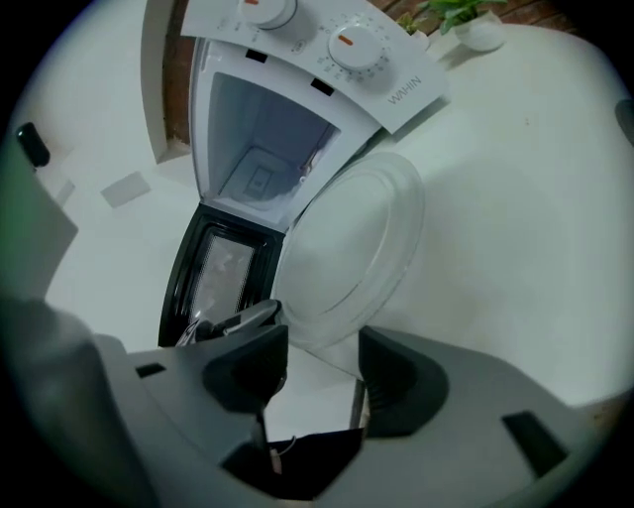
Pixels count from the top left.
<question>If you stretched a string from the spot at (432, 237) straight to the spot at (377, 213), how long would it be?</question>
<answer>approximately 0.057 metres</answer>
<question>Does the spot at (247, 321) sit beyond the 0.23 metres mark from the camera? True or false?</question>
<answer>false</answer>
<question>Given the spot at (461, 275) and the spot at (432, 237), return the one farther from the camera.</question>
<answer>the spot at (432, 237)</answer>
<question>distance from camera to the spot at (377, 213)?</question>
<answer>approximately 0.136 metres</answer>
<question>Tell me how far into the scene the spot at (186, 279) sits, measured from the camera.</question>
<answer>approximately 0.262 metres</answer>
<question>i need the depth for the spot at (461, 286)</question>
<answer>approximately 0.066 metres</answer>
<question>Let me know the depth of the spot at (217, 145).</question>
<answer>approximately 0.203 metres</answer>
